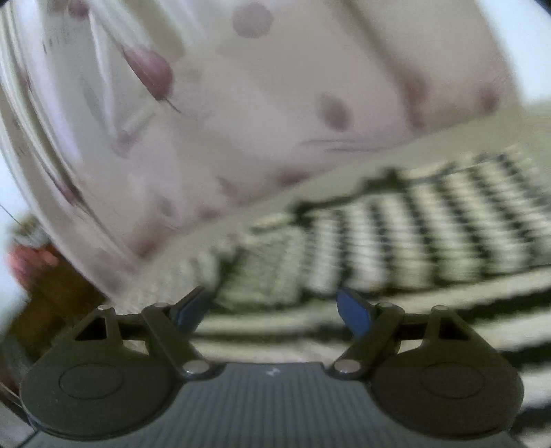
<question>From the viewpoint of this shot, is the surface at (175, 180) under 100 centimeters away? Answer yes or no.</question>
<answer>Yes</answer>
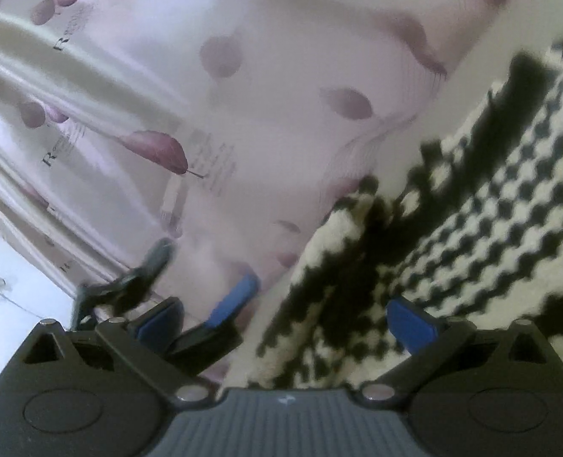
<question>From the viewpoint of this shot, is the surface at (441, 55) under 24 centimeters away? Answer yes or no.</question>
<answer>No</answer>
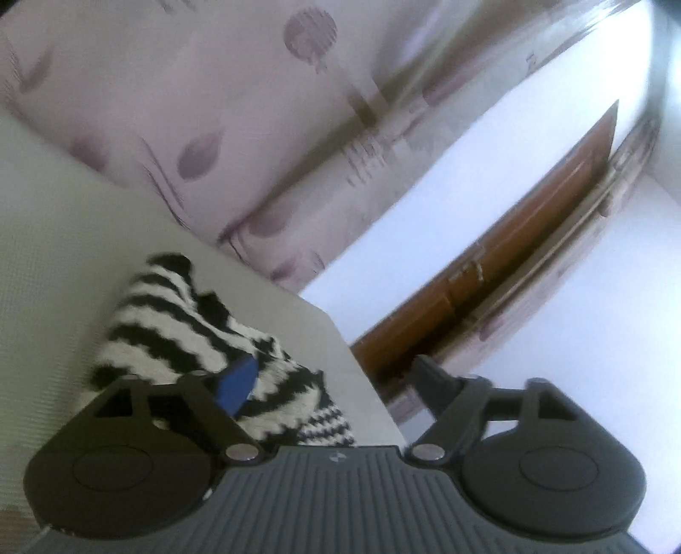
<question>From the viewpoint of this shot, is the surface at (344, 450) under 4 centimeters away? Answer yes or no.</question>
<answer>No</answer>
